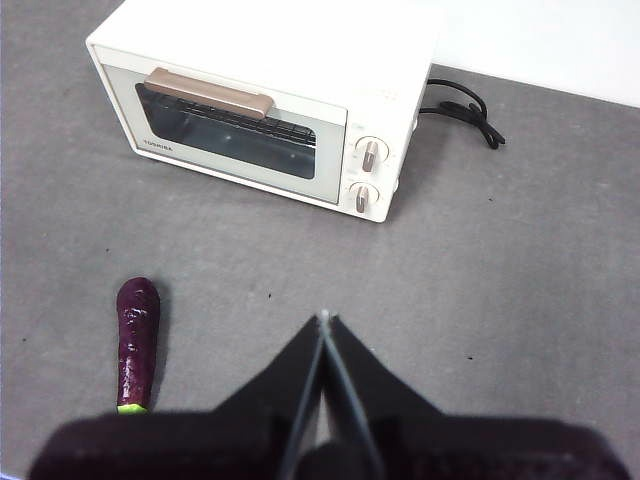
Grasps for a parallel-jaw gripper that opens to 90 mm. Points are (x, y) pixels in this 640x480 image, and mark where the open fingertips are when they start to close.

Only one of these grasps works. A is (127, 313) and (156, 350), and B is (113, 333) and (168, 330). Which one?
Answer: B

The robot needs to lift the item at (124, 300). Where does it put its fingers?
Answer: [[115, 347], [167, 340]]

